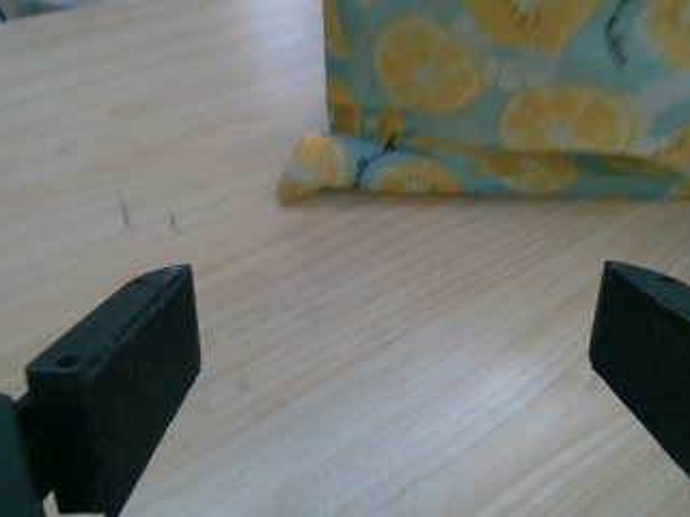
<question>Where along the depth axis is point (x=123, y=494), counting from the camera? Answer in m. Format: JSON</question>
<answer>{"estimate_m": 0.070}</answer>
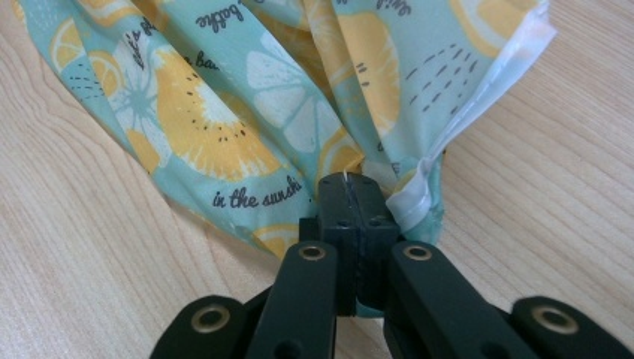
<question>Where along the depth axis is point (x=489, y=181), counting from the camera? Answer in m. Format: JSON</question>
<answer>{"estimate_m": 0.120}</answer>
